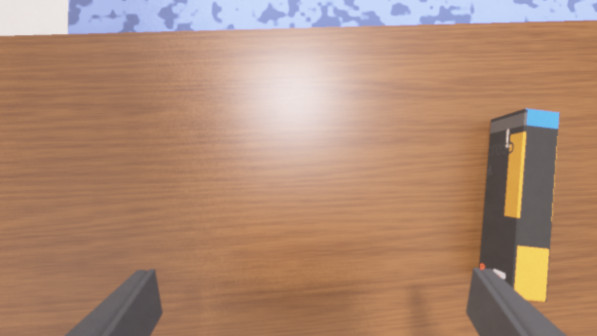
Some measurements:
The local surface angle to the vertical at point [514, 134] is 0 degrees.
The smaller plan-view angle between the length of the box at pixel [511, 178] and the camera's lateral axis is 84 degrees.
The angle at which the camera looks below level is 88 degrees.
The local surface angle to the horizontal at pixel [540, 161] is 0 degrees.
